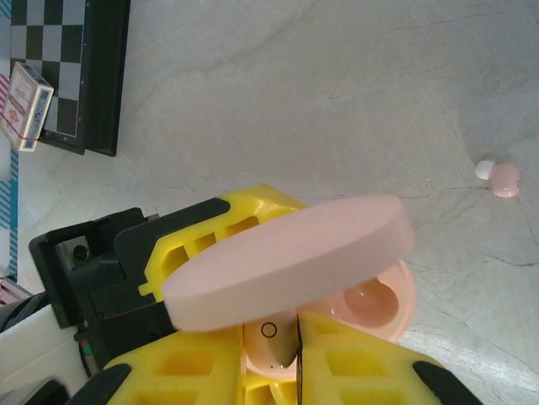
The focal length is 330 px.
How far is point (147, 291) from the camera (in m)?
0.104
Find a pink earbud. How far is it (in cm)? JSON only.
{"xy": [269, 342], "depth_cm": 8.4}
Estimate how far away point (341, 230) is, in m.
0.065
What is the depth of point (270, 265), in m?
0.063
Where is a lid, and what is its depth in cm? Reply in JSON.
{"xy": [286, 261], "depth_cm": 6.1}
